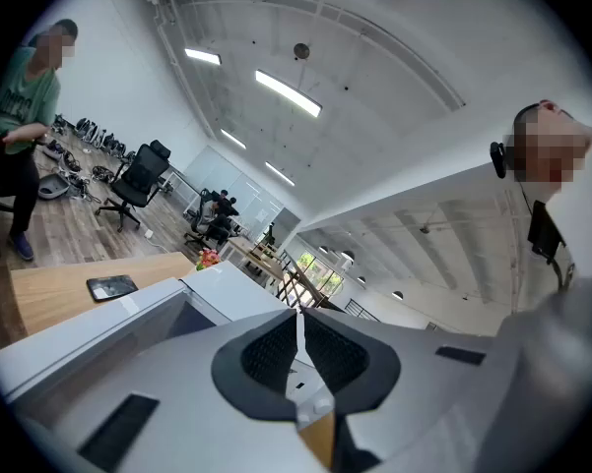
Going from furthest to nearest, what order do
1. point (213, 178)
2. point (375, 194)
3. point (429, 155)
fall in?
point (213, 178), point (375, 194), point (429, 155)

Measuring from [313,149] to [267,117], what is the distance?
1.534 m

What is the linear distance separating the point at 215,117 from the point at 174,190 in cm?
266.9

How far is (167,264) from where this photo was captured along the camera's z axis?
569 mm

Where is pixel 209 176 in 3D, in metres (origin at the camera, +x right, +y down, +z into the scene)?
(-2.970, -2.043, 4.480)

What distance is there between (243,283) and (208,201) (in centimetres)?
260.6

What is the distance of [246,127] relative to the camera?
13.438ft

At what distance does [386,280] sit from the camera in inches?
206.74

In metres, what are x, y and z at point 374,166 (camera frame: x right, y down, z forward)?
(1.575, -1.402, 2.600)

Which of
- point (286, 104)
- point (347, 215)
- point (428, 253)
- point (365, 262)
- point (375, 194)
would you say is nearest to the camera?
point (375, 194)

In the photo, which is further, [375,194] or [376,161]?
[376,161]

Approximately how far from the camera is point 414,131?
151.9cm

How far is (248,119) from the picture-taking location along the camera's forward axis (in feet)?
12.082

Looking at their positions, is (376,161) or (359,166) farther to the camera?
(359,166)

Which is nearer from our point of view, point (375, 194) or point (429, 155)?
point (429, 155)

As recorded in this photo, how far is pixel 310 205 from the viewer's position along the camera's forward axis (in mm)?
5311

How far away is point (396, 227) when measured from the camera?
322.0 cm

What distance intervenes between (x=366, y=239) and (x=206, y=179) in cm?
583.1

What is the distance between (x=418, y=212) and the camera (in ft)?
8.008

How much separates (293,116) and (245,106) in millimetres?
1641

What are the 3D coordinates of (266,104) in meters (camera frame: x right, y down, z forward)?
(-0.730, -3.185, 2.847)

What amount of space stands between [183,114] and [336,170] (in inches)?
185.42

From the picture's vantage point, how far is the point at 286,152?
4.257 metres
